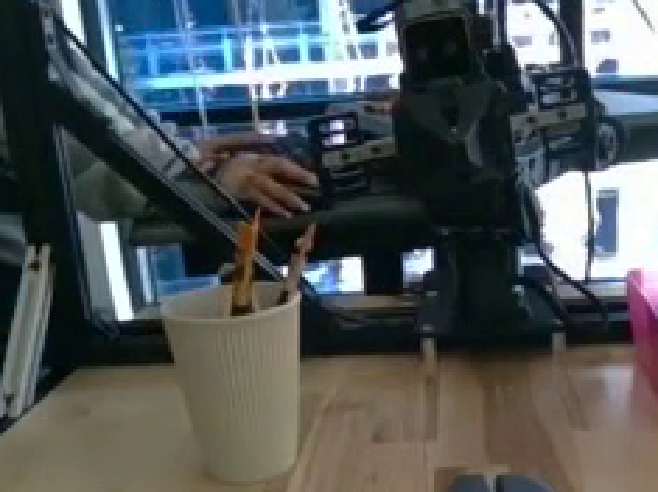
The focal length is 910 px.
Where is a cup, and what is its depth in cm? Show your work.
Pixel: (239, 367)
Endpoints: (180, 382), (298, 382)
Size in the image = 298 - 180 = 118 px
Actual size ≈ 6.9 cm
Distance = focal length × actual size / size in the image = 910 × 6.9 / 118 = 53.2 cm
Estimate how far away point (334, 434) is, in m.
0.612
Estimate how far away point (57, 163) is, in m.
0.723
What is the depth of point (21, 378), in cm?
69.9
